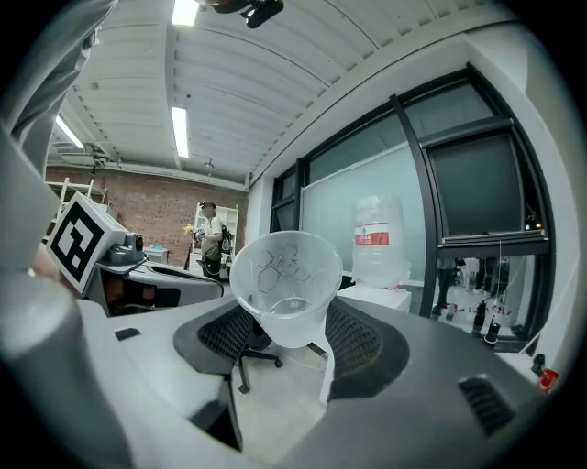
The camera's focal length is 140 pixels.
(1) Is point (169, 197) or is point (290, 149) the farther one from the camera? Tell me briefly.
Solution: Comparing point (290, 149) and point (169, 197), the more distant object is point (169, 197).
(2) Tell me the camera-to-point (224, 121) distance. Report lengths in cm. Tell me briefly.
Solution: Along the camera's viewing axis, point (224, 121) is 167 centimetres out.
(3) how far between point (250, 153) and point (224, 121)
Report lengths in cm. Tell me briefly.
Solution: The Euclidean distance from point (250, 153) to point (224, 121) measures 90 centimetres.
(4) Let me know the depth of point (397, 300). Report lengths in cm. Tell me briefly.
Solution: The range from the camera to point (397, 300) is 46 centimetres.
